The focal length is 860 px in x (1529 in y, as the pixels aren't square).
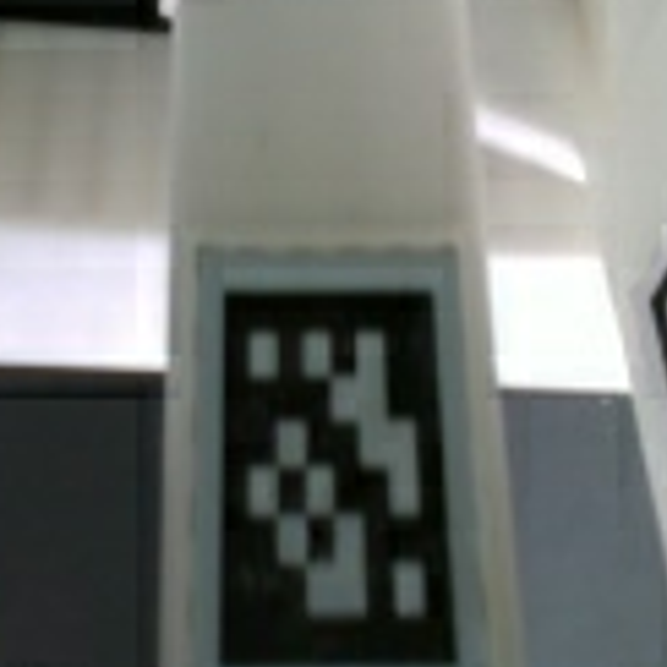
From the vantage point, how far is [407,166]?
0.264 ft

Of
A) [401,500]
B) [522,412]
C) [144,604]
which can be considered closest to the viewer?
[401,500]

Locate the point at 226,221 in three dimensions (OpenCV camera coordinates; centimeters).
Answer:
(-1.0, -0.6, 7.8)

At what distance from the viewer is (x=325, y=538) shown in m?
0.07

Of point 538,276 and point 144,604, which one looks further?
point 144,604

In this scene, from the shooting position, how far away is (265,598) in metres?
0.07

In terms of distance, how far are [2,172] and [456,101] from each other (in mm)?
91

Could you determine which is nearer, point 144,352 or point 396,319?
point 396,319

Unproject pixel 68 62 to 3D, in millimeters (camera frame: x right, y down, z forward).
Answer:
(-48, -28, 154)

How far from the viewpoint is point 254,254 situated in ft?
0.25

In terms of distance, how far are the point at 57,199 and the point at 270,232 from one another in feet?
0.25

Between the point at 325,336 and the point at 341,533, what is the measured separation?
0.033 ft

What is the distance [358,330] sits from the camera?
3.00 inches

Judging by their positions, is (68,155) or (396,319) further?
(68,155)

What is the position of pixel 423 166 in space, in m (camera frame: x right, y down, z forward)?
(0.008, -0.009, 0.080)

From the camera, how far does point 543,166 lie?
0.15m

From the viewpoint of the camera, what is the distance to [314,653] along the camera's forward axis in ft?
0.23

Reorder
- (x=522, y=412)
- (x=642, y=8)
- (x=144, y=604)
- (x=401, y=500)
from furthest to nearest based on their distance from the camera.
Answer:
(x=144, y=604) → (x=522, y=412) → (x=642, y=8) → (x=401, y=500)

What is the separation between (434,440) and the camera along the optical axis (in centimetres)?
7.4

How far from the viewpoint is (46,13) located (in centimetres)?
15.7

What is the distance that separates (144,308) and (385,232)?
0.08 meters

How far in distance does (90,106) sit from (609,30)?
89 mm

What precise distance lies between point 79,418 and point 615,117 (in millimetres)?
132
